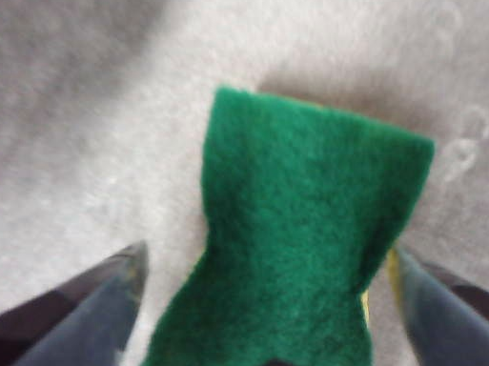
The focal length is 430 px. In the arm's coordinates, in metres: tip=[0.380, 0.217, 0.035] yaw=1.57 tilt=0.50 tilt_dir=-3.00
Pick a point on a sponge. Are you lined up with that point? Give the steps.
Sponge: at (312, 188)
Going straight down, the gripper lands at: (269, 251)
Gap right in the picture: about 0.013 m
Gap up in the picture: about 0.019 m
Picture right, in the arm's axes = (cos(yaw), sin(yaw)) = (cos(1.57), sin(1.57)) = (0.001, 1.000)
Picture up, in the arm's axes = (-sin(yaw), cos(yaw)) = (-1.000, 0.001)
Move = gap right * picture right + gap up * picture up = 0.013 * (0.001, 1.000) + 0.019 * (-1.000, 0.001) = (-0.019, 0.013) m
New position = tip + move = (0.380, 0.217) + (-0.019, 0.013) = (0.361, 0.230) m
Length of the move = sqrt((-0.019)^2 + 0.013^2) = 0.023 m
Lined up (within 0.02 m)? 0.023 >= 0.02, so no
